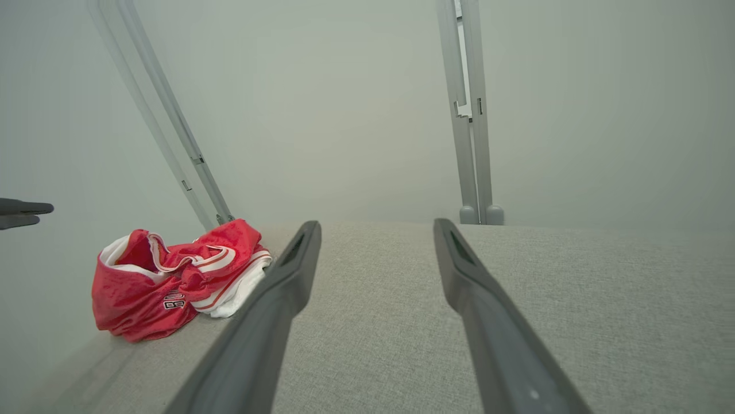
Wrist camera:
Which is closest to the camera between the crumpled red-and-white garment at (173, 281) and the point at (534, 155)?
Closer: the crumpled red-and-white garment at (173, 281)

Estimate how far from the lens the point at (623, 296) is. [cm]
Roughly 24.0 centimeters from the viewpoint.

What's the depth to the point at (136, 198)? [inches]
Maybe 30.8 inches.

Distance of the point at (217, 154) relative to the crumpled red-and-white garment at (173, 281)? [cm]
Straight line: 84.1 centimeters.

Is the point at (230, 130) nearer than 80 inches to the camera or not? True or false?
true

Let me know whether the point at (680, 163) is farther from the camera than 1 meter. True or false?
false

